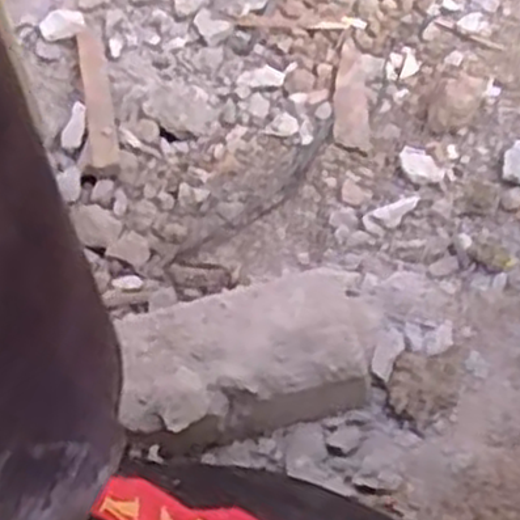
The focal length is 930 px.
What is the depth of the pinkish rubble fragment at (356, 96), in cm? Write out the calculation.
Edge pixels: (352, 39), (337, 145)
Actual size ≈ 10.7 cm
Size in the image = √((352 - 337)² + (145 - 39)²) = 107 px
Depth = focal length · actual size / size in the image = 930 · 10.7 / 107 = 93.0 cm
